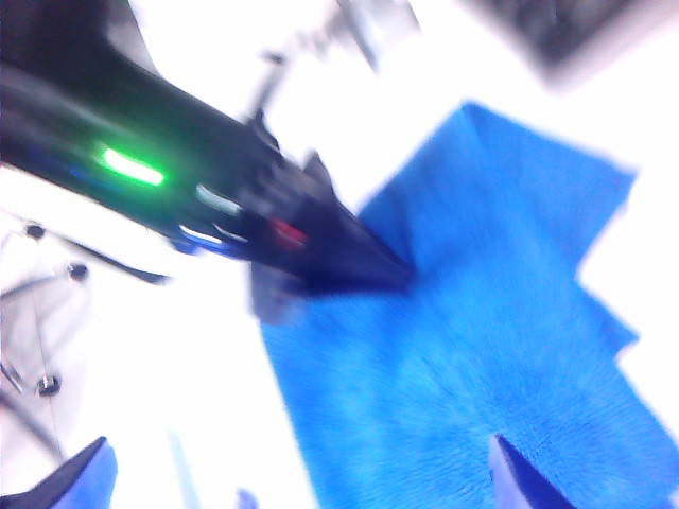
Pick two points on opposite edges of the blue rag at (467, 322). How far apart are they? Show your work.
True size ≈ 16.4 cm
Edge pixels: (270, 356), (595, 301)
Size in pixels = √((595 − 270)² + (356 − 301)²) = 330 px
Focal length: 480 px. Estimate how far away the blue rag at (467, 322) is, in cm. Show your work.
Distance from the camera = focal length × true size / size in pixels = 480 × 16.4 / 330 = 23.9 cm
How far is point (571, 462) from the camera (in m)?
0.194
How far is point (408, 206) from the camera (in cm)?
25.6
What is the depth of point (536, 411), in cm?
20.4
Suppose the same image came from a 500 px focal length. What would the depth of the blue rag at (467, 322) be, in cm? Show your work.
Distance from the camera = focal length × true size / size in pixels = 500 × 16.4 / 330 = 24.8 cm
